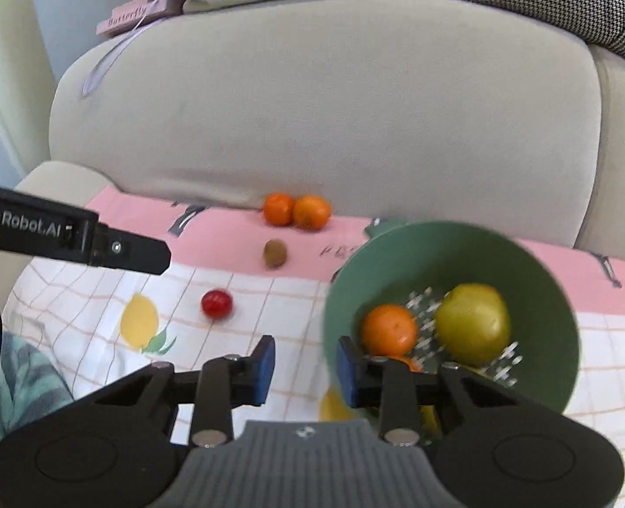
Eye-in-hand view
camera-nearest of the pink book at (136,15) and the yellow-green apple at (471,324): yellow-green apple
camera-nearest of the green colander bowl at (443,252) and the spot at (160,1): green colander bowl at (443,252)
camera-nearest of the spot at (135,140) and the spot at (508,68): spot at (508,68)
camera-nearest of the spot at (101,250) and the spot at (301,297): spot at (101,250)
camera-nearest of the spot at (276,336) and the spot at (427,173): spot at (276,336)
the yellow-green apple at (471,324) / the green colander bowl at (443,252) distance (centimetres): 7.8
